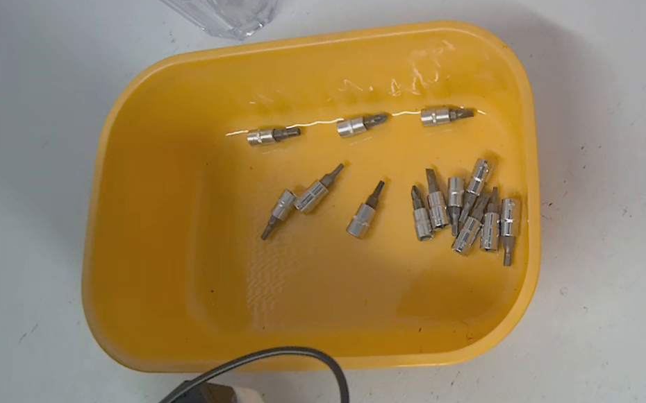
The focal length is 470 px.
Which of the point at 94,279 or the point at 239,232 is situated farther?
the point at 239,232

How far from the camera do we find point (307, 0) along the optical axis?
354 millimetres

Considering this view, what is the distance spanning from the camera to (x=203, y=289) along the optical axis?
332mm

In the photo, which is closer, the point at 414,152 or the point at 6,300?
the point at 414,152

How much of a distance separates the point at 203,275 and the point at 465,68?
8.22 inches

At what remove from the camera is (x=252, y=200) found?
331mm

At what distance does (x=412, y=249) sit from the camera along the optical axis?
0.919 feet

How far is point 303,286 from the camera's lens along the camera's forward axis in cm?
30.0

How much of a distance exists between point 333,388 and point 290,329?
43 mm

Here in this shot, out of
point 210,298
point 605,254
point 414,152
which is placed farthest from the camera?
point 210,298

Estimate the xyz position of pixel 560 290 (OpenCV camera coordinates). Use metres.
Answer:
(0.137, 0.048, 0.243)

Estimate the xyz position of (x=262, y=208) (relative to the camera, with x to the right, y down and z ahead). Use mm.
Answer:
(-35, 5, 326)

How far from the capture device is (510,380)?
0.244 m

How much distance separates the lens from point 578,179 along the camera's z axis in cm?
25.2

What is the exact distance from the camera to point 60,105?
1.364 feet

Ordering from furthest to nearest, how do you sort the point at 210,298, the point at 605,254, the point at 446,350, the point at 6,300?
1. the point at 6,300
2. the point at 210,298
3. the point at 605,254
4. the point at 446,350

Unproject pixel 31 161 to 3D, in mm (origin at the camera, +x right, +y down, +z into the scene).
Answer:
(-204, -26, 413)

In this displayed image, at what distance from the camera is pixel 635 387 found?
0.217m

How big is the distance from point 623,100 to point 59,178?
0.394 metres

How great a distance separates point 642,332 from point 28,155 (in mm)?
441

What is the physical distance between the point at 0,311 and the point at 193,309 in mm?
152

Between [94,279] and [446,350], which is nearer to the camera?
[446,350]
